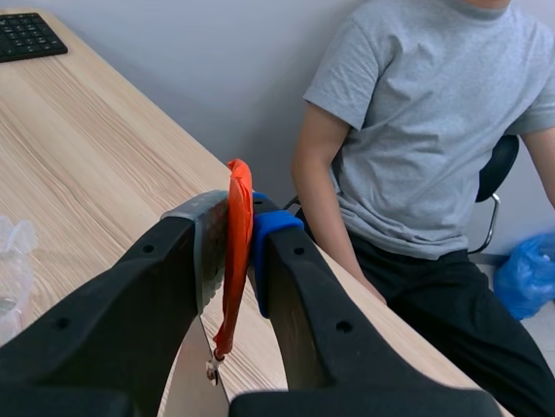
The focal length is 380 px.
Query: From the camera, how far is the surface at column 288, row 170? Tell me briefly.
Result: About 1.142m from the camera.
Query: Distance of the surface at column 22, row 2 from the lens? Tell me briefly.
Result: It's 0.714m away.
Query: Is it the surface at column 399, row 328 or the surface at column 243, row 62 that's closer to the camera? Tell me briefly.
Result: The surface at column 399, row 328 is closer to the camera.
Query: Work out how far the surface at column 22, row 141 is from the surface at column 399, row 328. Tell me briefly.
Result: Estimated: 0.579m.
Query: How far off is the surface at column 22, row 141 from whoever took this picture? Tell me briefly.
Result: Approximately 0.515m.
